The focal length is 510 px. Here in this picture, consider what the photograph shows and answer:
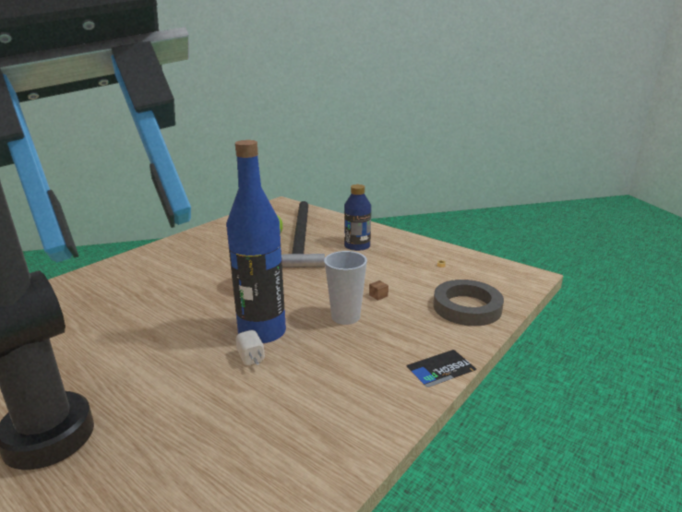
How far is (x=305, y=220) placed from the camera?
1.186 meters

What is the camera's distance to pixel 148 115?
241 millimetres

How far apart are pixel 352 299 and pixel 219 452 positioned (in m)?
0.311

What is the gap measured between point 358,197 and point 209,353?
1.491 feet

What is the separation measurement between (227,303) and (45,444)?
37.3 cm

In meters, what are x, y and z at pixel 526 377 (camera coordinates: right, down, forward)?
(0.751, 0.493, 2.068)

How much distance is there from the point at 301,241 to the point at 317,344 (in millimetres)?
341

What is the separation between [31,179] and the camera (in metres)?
0.218

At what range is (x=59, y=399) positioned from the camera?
58.4 centimetres

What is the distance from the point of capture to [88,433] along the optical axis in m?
0.607

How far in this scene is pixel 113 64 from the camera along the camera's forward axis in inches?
9.66

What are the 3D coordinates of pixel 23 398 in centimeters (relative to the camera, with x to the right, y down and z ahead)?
(-34.0, 15.2, 55.2)

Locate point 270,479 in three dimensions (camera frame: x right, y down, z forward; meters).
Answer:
(-0.076, 0.242, 0.558)

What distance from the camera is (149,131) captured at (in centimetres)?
23.9

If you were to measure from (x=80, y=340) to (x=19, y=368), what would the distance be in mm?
268

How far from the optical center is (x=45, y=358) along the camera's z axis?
0.557 m

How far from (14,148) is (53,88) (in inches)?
2.24

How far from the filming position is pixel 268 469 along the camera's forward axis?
0.570 m
